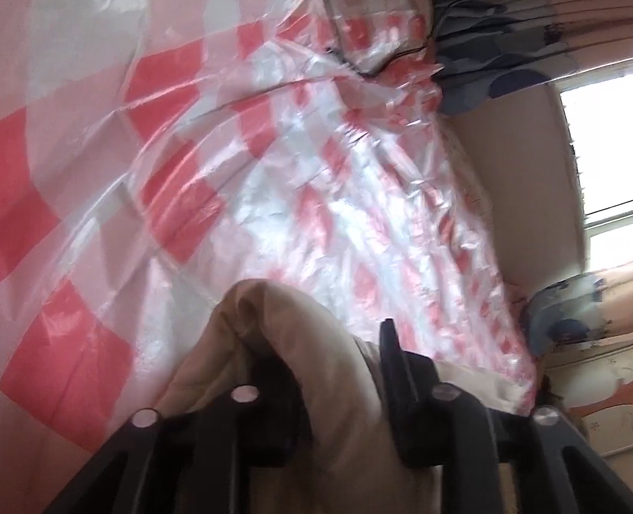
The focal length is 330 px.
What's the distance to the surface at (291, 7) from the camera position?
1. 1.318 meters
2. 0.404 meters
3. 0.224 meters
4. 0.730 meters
3
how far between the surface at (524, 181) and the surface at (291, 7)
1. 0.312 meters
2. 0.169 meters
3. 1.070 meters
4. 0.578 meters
3
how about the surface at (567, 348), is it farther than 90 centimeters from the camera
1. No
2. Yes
2
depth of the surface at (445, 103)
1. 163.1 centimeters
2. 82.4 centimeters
2
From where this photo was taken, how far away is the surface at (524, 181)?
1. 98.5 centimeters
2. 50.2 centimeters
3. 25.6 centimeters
1
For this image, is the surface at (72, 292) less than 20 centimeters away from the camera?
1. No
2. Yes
2
